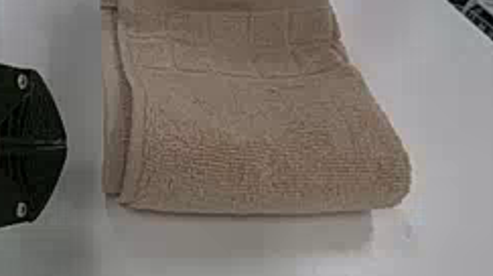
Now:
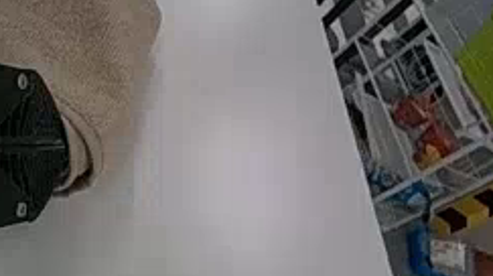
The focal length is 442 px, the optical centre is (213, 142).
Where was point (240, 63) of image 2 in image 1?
[425, 43]
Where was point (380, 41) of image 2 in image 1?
hidden
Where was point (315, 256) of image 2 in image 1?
out of view
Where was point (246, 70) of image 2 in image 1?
[431, 46]
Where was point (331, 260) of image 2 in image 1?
out of view
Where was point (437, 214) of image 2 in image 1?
out of view
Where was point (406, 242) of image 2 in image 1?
out of view
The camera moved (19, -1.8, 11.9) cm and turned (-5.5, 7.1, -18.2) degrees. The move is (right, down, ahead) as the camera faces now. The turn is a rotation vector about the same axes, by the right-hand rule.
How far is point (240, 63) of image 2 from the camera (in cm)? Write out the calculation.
Same point in image 1: (425, 43)
Lens distortion: small
Without the rotation = (425, 43) rotated by (5.5, -7.1, 18.2) degrees = (391, 66)
Parallax in x = 391 - 240 = 151 px
Pixels from centre = 391 - 213 = 178 px
Depth = (focal length * move right - pixels from centre * move ahead) / parallax = (442 * 19 - 178 * 11.9) / 151 = (8398 - 2118.2) / 151 = 6279.8 / 151 = 41.6 cm
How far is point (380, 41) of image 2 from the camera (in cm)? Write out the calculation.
Same point in image 1: hidden, so can't triangulate
Estimated depth ≈ 263.0 cm
